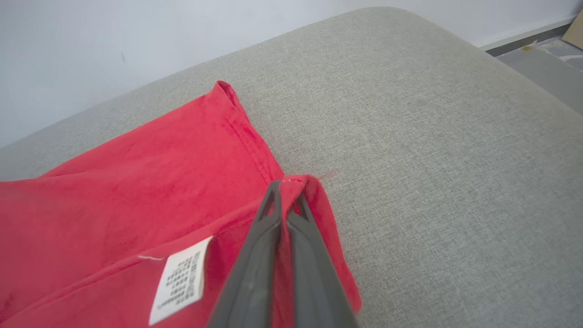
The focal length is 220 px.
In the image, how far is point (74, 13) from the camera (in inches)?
13.27

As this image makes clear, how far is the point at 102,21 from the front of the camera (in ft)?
1.173

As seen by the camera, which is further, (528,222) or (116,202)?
(116,202)

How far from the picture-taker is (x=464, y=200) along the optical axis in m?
0.147

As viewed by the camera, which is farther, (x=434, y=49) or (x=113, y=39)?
(x=113, y=39)

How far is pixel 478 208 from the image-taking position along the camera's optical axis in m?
0.143

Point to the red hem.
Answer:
(298, 182)

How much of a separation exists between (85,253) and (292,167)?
166 mm

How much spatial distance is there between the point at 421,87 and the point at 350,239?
16.7cm

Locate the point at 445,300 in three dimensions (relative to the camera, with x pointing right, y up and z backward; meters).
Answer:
(0.086, -0.068, -0.122)

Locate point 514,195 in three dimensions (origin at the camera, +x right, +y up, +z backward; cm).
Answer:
(14.9, -1.0, -14.5)

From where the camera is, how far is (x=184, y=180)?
0.607ft

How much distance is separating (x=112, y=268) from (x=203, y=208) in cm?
7.0

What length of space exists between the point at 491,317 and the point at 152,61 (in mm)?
582

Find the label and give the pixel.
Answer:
(180,278)

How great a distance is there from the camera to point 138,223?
0.168 metres

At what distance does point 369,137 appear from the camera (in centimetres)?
18.3

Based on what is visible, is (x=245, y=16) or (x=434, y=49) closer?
(x=434, y=49)

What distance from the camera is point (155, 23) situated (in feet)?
1.261
